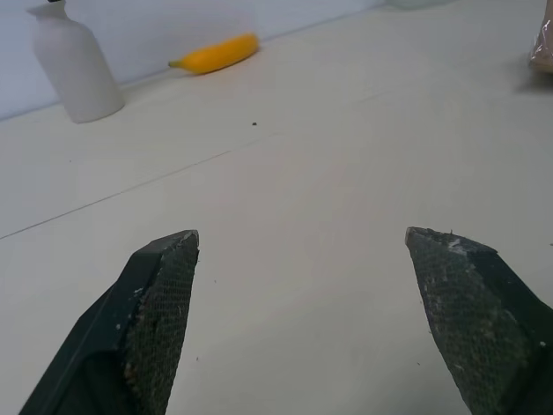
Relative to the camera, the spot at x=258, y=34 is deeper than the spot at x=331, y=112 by 32.6 centimetres.
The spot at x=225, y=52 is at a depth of 55.6 centimetres.
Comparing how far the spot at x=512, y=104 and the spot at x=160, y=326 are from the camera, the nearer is the spot at x=160, y=326.
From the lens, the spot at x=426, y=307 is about 9.0 centimetres away.
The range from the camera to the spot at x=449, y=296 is 7.8 centimetres.
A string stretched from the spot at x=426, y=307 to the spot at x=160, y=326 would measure 6.6 centimetres.
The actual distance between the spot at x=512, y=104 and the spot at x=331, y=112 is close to 15.1 centimetres.
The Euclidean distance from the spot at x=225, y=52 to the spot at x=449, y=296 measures 56.1 centimetres.
